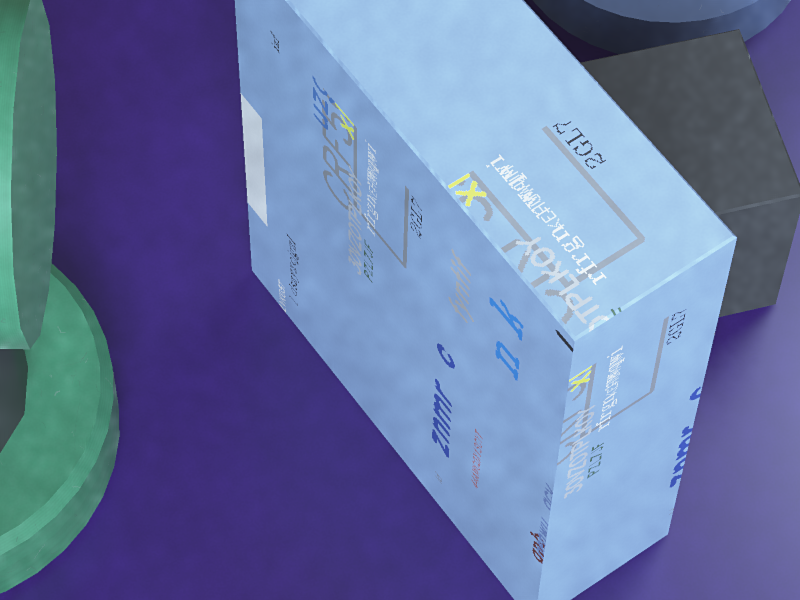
Distance of point [245, 75] from camera < 600mm?
Answer: no
Depth estimate for point [409, 49], please. A rough figure will do.
Answer: ~792mm
Say how far point [663, 178] is from point [727, 117]. A rough figure will do.
Answer: ~162mm
